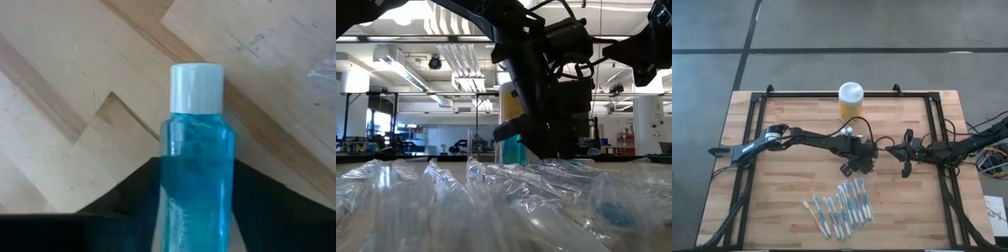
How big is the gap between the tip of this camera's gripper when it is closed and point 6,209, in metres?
0.103

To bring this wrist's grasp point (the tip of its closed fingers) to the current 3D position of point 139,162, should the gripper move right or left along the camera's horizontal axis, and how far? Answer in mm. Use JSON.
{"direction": "left", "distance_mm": 24}

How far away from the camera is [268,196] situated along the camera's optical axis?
0.069m

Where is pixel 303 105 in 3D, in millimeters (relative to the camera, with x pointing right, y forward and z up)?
(44, 72, 6)

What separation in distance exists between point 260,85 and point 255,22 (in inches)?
0.79

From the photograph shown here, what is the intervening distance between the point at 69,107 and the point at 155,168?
4.4cm

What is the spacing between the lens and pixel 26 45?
10.0 cm

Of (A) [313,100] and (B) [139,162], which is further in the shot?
(B) [139,162]

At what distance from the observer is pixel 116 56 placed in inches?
3.45

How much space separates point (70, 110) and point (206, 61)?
5.9cm

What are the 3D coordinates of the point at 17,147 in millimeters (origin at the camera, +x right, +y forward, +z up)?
(-72, 109, -10)

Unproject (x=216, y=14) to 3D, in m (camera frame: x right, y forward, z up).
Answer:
(0.016, 0.075, 0.037)

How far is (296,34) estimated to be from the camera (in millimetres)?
69

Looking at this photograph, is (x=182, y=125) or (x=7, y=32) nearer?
(x=182, y=125)

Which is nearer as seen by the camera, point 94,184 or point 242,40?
point 242,40

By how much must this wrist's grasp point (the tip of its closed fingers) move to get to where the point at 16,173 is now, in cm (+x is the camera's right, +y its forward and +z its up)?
(-8.7, 0.3, -0.3)

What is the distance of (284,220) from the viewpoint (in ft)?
0.195

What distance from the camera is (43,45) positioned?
9.7cm

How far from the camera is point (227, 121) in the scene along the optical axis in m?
0.083

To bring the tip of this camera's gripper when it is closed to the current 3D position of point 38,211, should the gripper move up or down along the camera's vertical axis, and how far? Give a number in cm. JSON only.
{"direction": "down", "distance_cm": 2.3}

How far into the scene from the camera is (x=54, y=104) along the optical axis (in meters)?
0.098

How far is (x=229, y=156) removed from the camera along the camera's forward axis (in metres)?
0.086

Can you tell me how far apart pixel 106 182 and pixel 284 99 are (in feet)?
0.249

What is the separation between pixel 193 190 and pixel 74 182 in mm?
54

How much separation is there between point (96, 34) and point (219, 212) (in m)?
0.085
